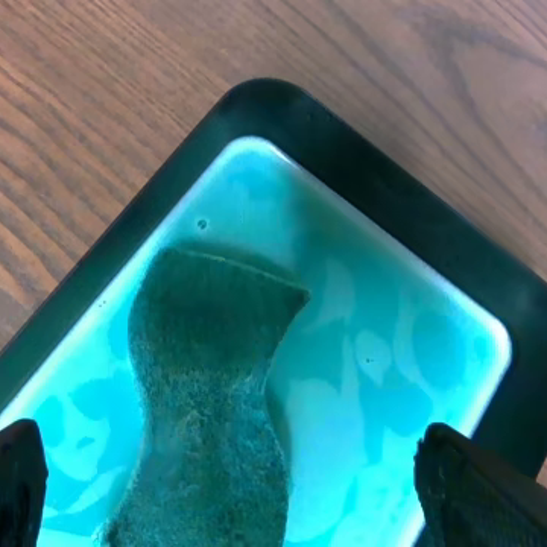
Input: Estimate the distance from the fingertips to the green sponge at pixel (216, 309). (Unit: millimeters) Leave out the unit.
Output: 93
